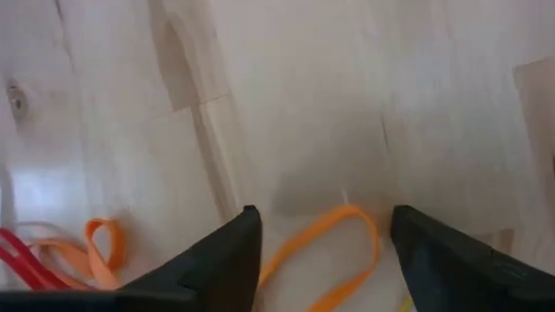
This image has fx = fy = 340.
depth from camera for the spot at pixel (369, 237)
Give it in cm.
roughly 10.7 cm
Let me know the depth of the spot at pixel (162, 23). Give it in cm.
roughly 11.8 cm
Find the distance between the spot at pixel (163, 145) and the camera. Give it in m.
roughly 0.121 m
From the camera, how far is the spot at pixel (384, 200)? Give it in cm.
roughly 10.5 cm
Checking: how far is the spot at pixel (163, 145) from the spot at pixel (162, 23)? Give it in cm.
roughly 4.2 cm
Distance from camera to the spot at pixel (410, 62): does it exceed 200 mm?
no
